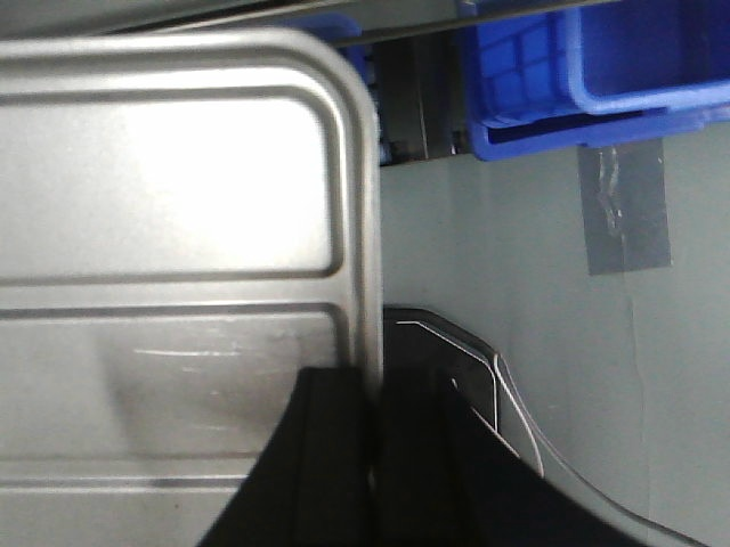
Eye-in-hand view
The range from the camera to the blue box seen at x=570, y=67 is nineteen inches.
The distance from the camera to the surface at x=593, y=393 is thirty-seven inches.
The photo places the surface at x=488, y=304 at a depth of thirty-six inches.
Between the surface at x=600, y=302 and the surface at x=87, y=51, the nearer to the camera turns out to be the surface at x=87, y=51.
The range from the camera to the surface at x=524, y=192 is forty-one inches.
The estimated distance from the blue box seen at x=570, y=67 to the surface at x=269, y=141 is seventeen inches.
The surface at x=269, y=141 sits four inches from the camera.
